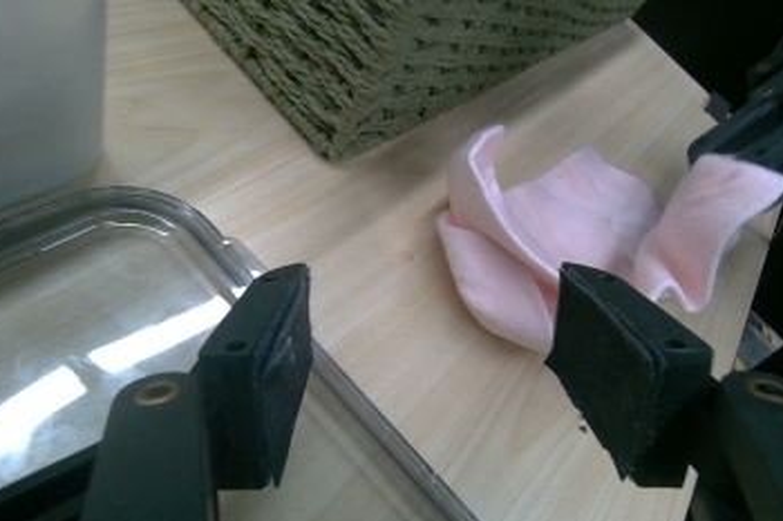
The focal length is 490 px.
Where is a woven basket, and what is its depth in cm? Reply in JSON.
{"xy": [361, 65], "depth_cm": 16.7}
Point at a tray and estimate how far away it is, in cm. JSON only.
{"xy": [72, 300], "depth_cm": 13.6}
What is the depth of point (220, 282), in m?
0.156
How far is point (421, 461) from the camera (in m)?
0.155
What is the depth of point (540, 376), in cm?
19.5
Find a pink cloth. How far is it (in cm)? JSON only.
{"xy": [580, 218], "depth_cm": 25.0}
